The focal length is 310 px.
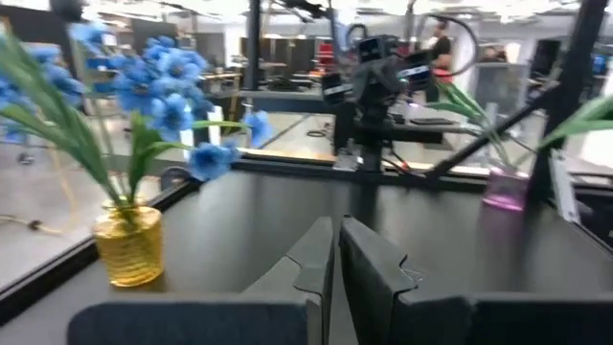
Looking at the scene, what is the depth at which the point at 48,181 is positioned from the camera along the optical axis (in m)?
2.958

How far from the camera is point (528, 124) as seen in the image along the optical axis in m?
0.636

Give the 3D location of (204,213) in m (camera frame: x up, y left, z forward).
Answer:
(-0.068, 0.188, 0.555)

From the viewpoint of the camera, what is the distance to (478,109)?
63.3cm

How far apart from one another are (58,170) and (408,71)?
3923 mm

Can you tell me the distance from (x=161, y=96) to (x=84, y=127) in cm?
14.2

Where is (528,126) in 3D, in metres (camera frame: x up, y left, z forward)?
(0.100, -0.454, 0.636)

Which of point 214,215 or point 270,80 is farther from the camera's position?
point 270,80

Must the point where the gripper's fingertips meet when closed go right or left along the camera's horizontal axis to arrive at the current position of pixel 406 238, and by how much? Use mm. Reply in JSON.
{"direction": "right", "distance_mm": 145}

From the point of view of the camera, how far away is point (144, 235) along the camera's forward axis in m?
0.360

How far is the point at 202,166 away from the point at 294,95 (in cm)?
92.2

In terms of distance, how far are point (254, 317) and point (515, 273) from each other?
1.596ft

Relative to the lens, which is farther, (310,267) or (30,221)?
(30,221)

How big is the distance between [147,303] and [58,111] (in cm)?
34.4

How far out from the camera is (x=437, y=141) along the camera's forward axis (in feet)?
3.540

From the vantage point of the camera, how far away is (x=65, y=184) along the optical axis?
2895 mm

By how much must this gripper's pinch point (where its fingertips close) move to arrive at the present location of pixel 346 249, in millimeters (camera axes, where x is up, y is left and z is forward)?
(-3, -1, -19)

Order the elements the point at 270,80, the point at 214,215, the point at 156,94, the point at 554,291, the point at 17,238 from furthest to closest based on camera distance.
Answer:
the point at 17,238 > the point at 270,80 > the point at 214,215 > the point at 554,291 > the point at 156,94

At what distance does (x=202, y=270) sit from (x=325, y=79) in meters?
0.367

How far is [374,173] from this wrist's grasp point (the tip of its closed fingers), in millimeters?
631

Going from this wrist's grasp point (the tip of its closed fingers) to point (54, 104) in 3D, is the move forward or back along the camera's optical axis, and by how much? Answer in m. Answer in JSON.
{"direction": "forward", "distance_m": 0.173}

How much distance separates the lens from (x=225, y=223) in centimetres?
52.3

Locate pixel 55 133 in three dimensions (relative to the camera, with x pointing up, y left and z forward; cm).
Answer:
(4.3, 26.1, 31.5)

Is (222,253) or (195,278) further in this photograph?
(222,253)

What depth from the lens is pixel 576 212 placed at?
0.574 meters

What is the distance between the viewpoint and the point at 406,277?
64mm

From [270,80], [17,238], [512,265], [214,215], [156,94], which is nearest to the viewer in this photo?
[156,94]
